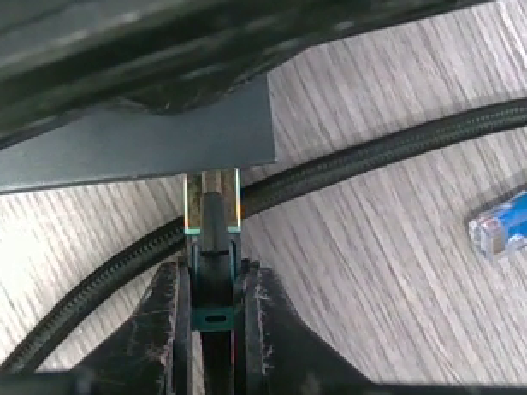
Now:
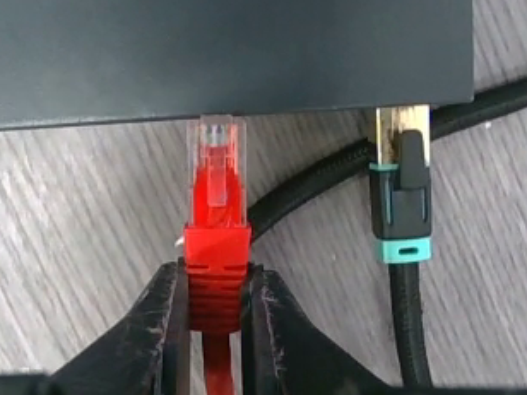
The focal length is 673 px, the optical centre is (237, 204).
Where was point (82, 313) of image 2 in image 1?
out of view
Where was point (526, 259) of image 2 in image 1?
hidden
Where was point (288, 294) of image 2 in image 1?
on the gripper
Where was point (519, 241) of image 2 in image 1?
hidden
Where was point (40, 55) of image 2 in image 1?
out of view
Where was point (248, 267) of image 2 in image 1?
on the gripper
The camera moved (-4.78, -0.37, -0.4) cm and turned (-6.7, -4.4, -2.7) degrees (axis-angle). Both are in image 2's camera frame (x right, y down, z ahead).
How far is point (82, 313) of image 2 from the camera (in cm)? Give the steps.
Same point in image 1: out of view, so can't triangulate
Depth by eye ≈ 16.0 cm
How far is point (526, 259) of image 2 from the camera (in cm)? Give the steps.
Same point in image 1: hidden, so can't triangulate
Depth by eye ≈ 16.4 cm
